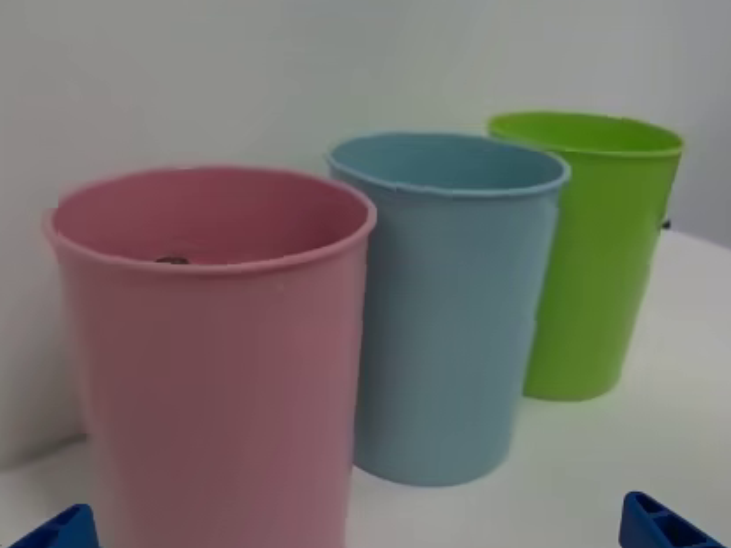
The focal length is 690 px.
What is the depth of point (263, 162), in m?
0.539
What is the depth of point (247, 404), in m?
0.330
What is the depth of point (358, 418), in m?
0.507
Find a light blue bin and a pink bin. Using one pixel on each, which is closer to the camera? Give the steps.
Light blue bin: at (450, 314), depth ≈ 44.3 cm
Pink bin: at (219, 402), depth ≈ 32.6 cm
Comparison: 32.6 < 44.3
Closer to the camera: pink bin
